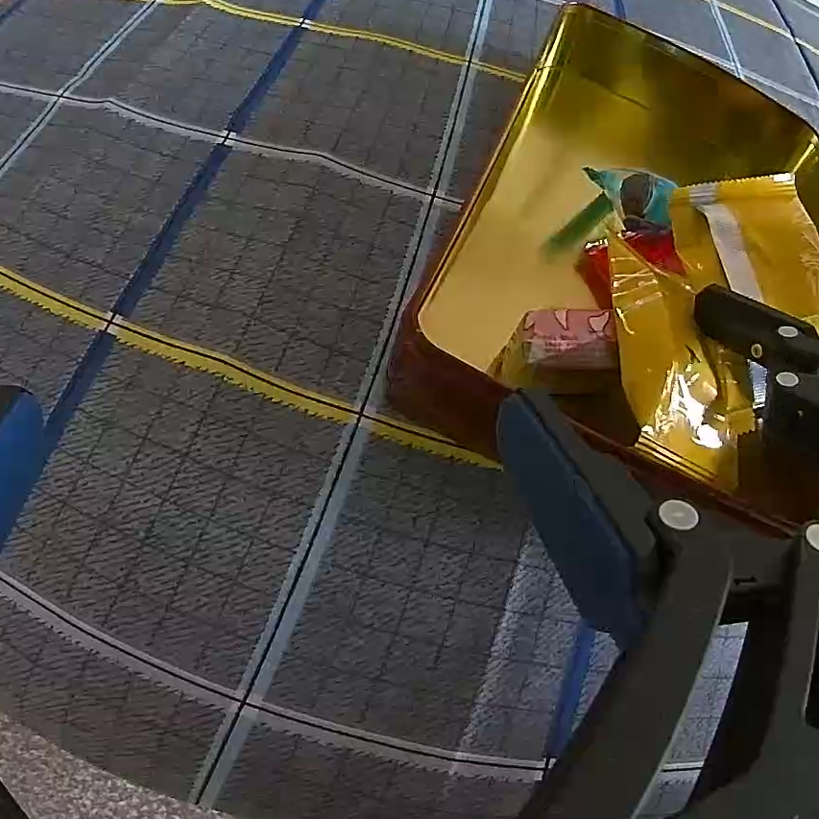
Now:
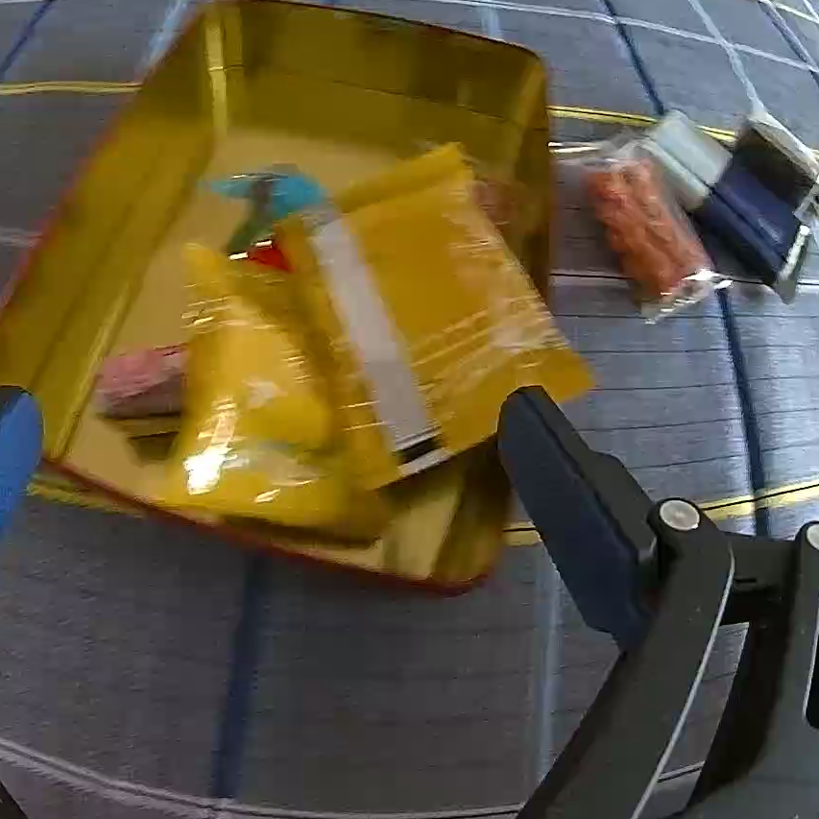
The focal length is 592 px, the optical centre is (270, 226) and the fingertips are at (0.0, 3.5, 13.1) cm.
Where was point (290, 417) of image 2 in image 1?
[702, 383]
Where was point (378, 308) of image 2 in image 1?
[755, 295]
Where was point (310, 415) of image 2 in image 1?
[710, 383]
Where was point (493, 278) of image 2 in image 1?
out of view
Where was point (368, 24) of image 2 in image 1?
[695, 64]
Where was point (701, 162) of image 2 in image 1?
out of view
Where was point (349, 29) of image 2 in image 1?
[681, 64]
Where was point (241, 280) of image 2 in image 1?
[646, 258]
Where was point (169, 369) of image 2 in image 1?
[593, 330]
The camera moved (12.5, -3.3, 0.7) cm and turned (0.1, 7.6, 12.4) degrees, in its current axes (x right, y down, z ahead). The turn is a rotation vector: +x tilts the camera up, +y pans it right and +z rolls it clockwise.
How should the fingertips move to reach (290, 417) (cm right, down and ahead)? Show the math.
In image 1: (702, 383)
Lens distortion: too large to triangulate
Depth by eye ≈ 16.4 cm
Right of the camera ≈ 0.6 cm
Down from the camera ≈ 5.5 cm
Offset = (right, down, depth) − fingertips = (0.6, 5.5, 16.4) − (0.0, 3.5, 13.1) = (0.6, 2.0, 3.3) cm
Would closing now pinch that exact spot? no
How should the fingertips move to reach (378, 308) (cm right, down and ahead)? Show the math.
In image 1: (755, 295)
Lens distortion: too large to triangulate
Depth by eye ≈ 17.6 cm
Right of the camera = (x − centre x) × depth ÷ focal length = (378 − 270) × 17.6 ÷ 592 = 3.2 cm
Down from the camera = (y − centre y) × depth ÷ focal length = (308 − 226) × 17.6 ÷ 592 = 2.4 cm
Offset = (right, down, depth) − fingertips = (3.2, 2.4, 17.6) − (0.0, 3.5, 13.1) = (3.2, -1.1, 4.5) cm
Would closing now pinch that exact spot? no
